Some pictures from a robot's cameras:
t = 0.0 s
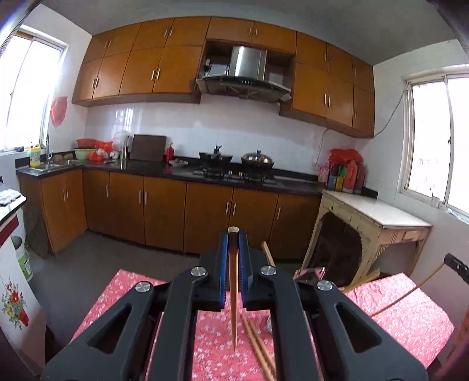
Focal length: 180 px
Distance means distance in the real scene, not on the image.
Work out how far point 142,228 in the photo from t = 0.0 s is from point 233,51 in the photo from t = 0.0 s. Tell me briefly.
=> About 1.90 metres, straight-line.
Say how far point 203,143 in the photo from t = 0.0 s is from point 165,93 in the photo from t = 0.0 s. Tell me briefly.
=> They're about 0.68 metres apart.
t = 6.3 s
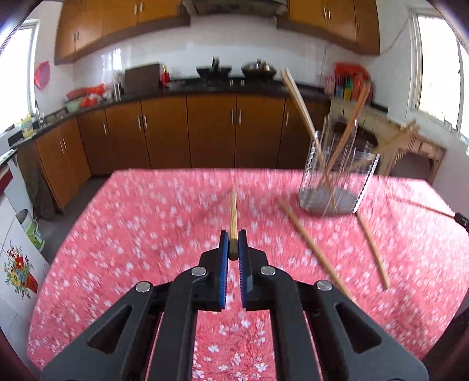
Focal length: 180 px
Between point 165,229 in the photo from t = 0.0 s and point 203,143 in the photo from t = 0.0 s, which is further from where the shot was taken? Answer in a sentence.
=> Point 203,143 in the photo from t = 0.0 s is further away.
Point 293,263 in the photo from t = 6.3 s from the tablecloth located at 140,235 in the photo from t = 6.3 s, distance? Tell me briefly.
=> approx 0.23 metres
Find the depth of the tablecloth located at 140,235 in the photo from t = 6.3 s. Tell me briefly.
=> That's 0.26 metres.
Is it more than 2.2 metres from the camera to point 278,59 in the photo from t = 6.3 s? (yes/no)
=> no
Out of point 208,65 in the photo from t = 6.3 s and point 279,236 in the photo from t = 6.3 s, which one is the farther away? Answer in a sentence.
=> That would be point 208,65 in the photo from t = 6.3 s.
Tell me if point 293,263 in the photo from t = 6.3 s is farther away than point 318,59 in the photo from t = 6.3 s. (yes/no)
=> no
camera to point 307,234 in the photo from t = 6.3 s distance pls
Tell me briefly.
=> Roughly 0.27 metres.
